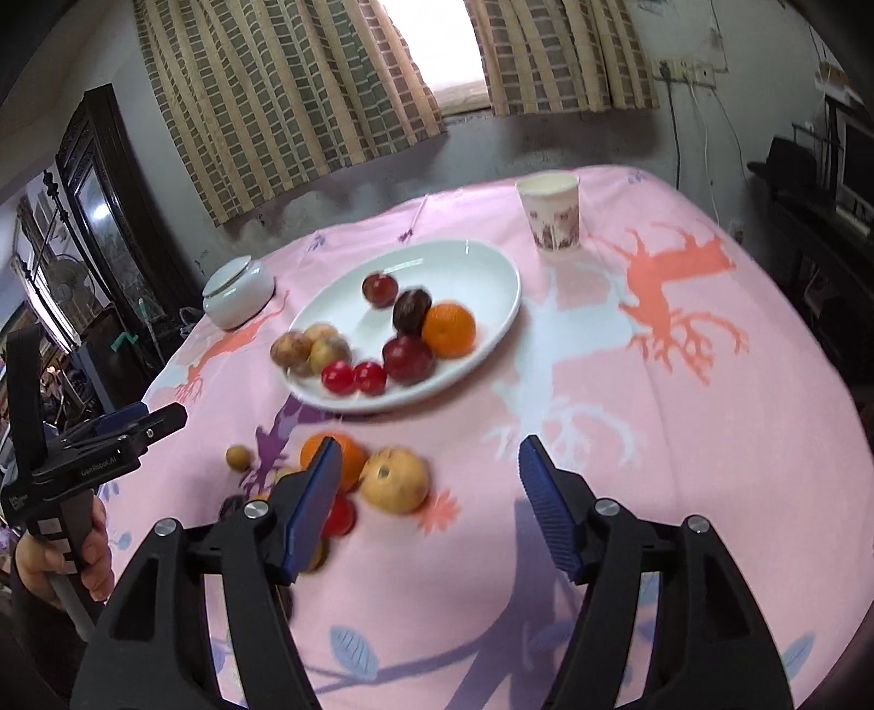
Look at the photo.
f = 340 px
Of the two objects, the paper cup and the dark purple fruit at x=411, y=309, the one with the shorter real length is the dark purple fruit.
Measured against the paper cup, the dark purple fruit at x=411, y=309 falls to the left in the image.
In the photo, the red fruit at x=408, y=358 appears, relative to the paper cup, more to the left.
Looking at the image, the paper cup is positioned relative to the dark purple fruit at x=411, y=309 in this vertical direction: up.
For the red fruit at x=408, y=358 versus the paper cup in the camera frame, the vertical direction is down.
Shifting the paper cup at x=550, y=195 onto where the orange at x=450, y=326 is means going, along the camera's axes, 0.10 m left, 0.14 m down and 0.03 m back.
